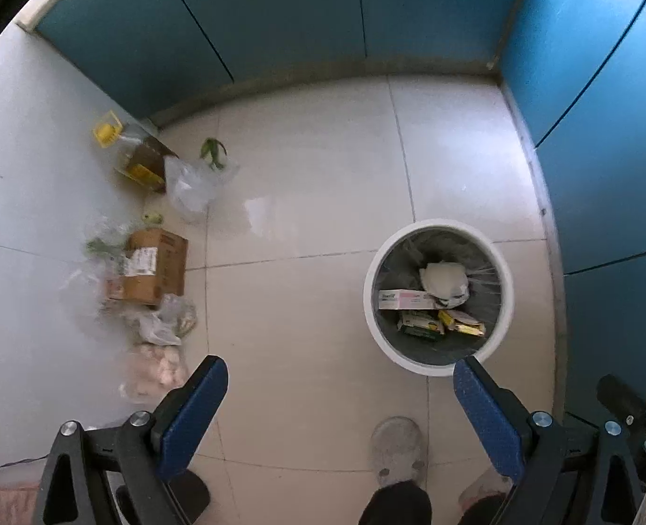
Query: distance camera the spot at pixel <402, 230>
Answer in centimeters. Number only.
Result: 42.2
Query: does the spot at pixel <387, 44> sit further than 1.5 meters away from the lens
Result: No
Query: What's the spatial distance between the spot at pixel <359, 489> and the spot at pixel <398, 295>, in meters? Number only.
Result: 0.567
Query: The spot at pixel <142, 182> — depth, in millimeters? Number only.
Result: 733
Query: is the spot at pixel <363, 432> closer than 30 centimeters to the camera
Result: No
